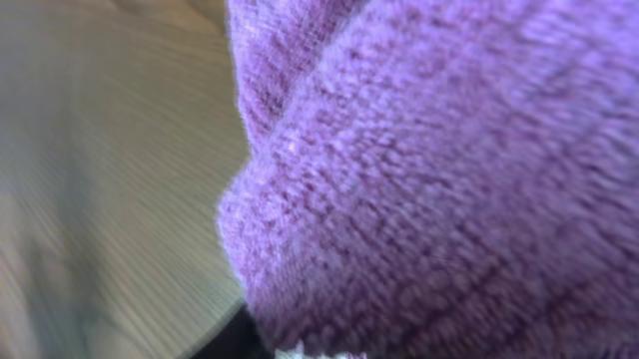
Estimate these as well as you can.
**Question:** Please report the distance between the lens and the surface at 224,92. (Unit: mm) Roughly is fine. Answer in a sentence.
**Answer:** I'd say 141 millimeters.

**Question:** Please report the distance between the lens and the surface at 121,304. (Unit: mm) Roughly is fine. Answer in a sentence.
**Answer:** I'd say 202 millimeters.

**Question:** Please report the distance between the lens and the surface at 145,74. (Unit: mm) Roughly is fine. Answer in a sentence.
**Answer:** I'd say 170 millimeters.

**Question:** Please report the distance between the lens and the surface at 251,339. (Unit: mm) Roughly is fine. Answer in a sentence.
**Answer:** I'd say 60 millimeters.

